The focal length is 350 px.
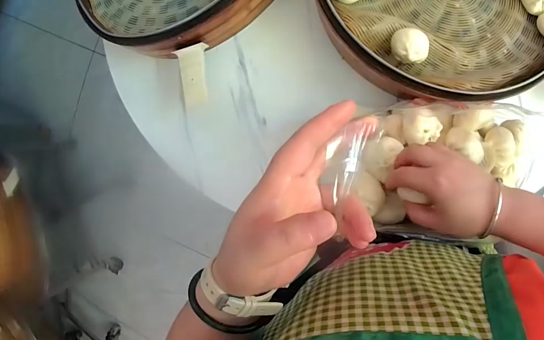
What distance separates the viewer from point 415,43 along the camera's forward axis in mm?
374

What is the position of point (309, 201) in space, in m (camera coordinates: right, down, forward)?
(0.025, 0.021, 0.232)

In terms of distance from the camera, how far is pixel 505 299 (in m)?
0.181

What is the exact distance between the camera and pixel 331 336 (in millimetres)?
193

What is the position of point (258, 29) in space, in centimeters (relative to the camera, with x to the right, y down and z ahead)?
(-2.9, -21.8, 51.9)

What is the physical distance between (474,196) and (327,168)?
151mm

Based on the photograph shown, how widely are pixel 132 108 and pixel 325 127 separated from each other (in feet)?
1.574

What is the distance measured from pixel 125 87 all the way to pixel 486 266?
0.600 meters

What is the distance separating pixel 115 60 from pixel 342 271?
542mm

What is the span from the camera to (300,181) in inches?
8.74

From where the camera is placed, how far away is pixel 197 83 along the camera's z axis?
1.613 feet

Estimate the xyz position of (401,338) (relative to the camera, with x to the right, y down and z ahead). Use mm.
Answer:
(70, 103, 180)

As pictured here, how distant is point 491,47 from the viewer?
0.387m

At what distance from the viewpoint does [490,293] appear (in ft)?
0.653

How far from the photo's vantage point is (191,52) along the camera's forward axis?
486 mm

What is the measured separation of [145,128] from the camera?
1.921ft
